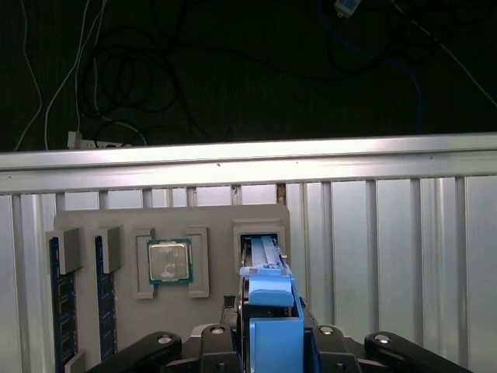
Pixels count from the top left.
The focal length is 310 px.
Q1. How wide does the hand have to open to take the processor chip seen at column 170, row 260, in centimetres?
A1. 3.7 centimetres

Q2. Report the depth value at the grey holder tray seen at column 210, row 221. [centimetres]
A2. 26.9 centimetres

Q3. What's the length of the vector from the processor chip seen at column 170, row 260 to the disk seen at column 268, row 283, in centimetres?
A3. 14.9 centimetres

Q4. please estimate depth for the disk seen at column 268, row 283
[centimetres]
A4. 13.0 centimetres

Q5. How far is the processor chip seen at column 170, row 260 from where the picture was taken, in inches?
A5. 10.1 inches

